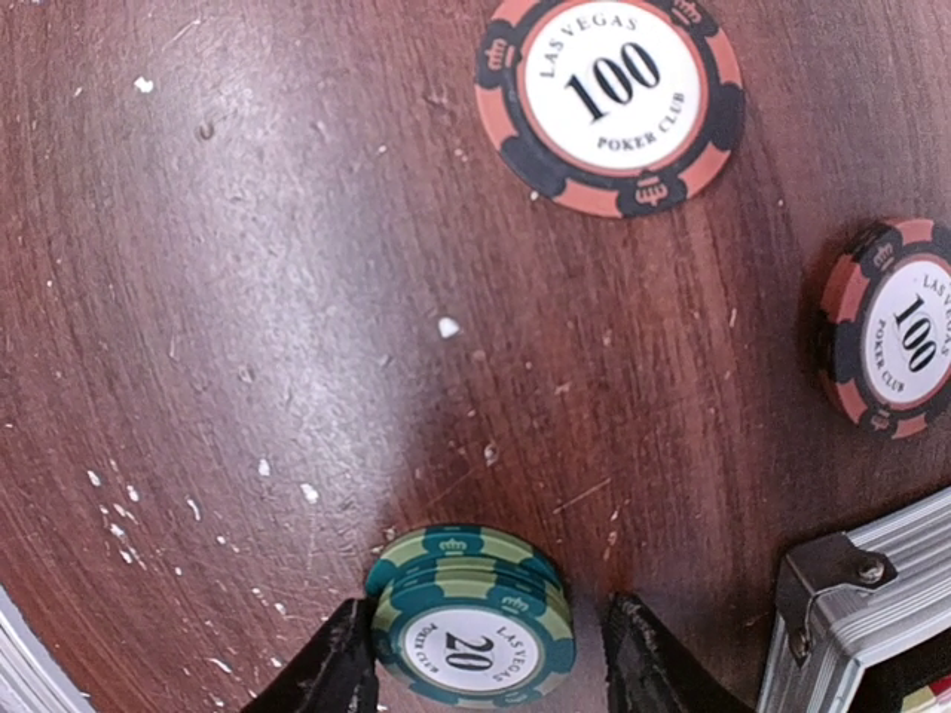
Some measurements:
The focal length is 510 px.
In the eye-in-hand camera, the up/down gap between the gripper's aim and the chip at (612, 103) is 0.094 m up.
Relative to the gripper, the chip at (612, 103) is on the right.
The estimated depth of the chip at (612, 103) from the camera is 0.064 m.
